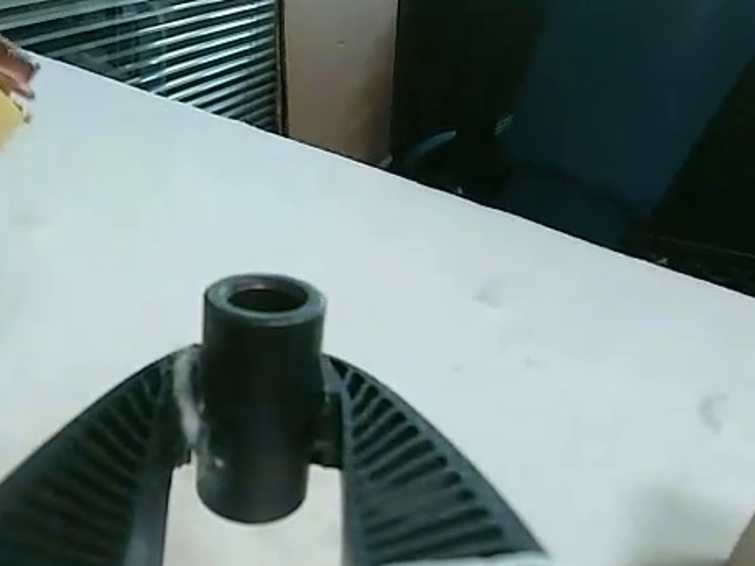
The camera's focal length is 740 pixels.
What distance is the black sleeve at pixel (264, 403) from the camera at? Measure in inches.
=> ~4.6 in
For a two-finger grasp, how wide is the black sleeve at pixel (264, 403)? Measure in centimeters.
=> ~2.4 cm
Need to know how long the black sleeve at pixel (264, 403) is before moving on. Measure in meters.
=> ~0.042 m
